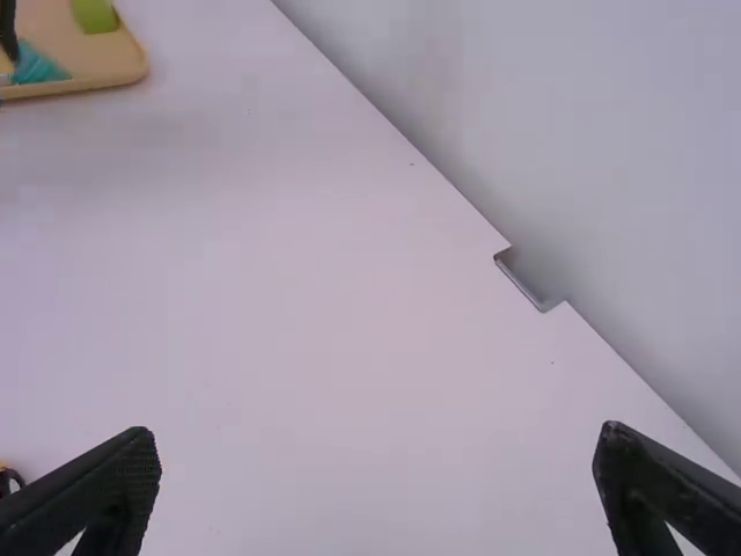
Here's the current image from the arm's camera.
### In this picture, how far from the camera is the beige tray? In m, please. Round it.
0.44 m

